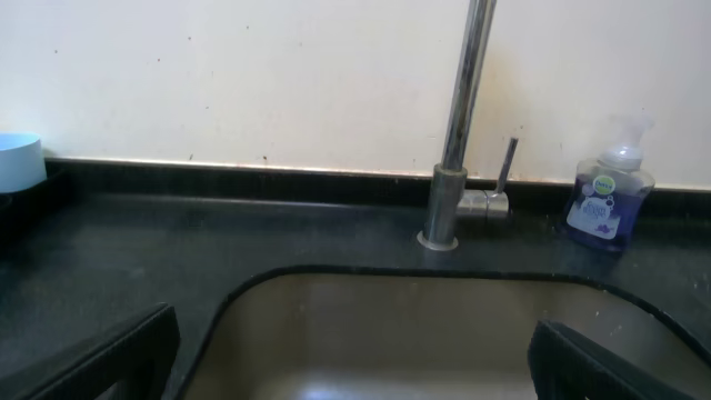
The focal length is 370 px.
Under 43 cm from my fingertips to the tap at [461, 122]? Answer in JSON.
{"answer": true}
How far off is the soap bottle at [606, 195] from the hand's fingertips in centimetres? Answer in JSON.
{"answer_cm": 44.7}
